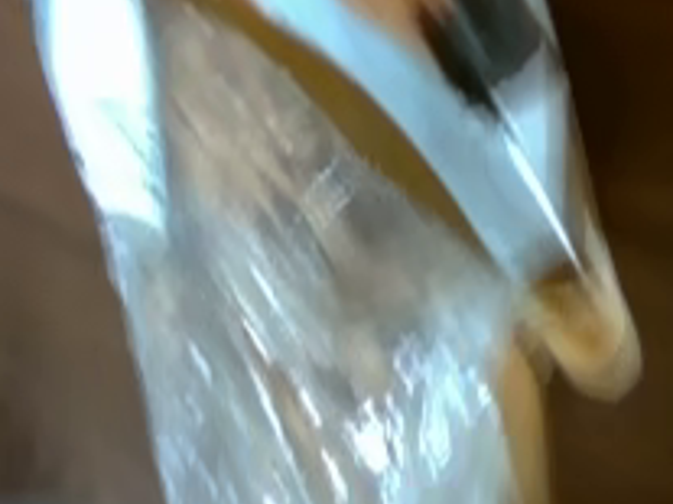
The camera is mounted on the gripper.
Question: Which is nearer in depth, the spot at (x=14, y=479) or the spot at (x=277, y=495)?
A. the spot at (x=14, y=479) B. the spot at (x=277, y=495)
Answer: B. the spot at (x=277, y=495)

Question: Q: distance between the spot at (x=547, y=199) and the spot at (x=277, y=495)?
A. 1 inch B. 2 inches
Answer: B. 2 inches

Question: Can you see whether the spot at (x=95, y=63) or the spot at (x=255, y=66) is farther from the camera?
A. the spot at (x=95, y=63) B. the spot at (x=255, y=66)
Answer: A. the spot at (x=95, y=63)

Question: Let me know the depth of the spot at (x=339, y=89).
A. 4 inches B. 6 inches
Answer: A. 4 inches

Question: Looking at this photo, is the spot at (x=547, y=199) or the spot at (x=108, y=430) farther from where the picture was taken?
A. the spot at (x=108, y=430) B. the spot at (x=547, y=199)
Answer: A. the spot at (x=108, y=430)

